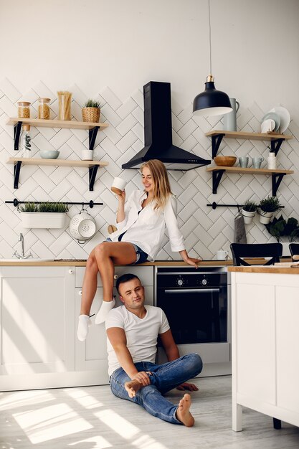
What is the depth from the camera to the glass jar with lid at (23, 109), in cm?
423.4
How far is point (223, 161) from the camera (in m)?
4.750
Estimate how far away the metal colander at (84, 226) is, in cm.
442.6
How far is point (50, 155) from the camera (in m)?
4.277
